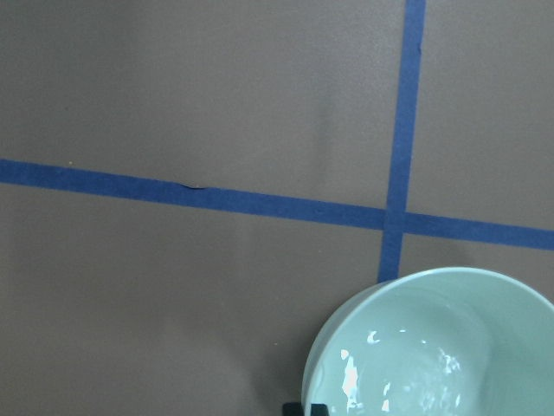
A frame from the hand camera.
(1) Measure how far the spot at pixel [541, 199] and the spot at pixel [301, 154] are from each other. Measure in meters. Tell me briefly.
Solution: 0.121 m or so.
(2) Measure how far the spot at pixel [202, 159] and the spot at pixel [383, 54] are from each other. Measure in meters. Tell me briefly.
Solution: 0.098 m or so.
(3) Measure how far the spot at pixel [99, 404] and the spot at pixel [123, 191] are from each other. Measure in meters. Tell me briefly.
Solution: 0.094 m or so.
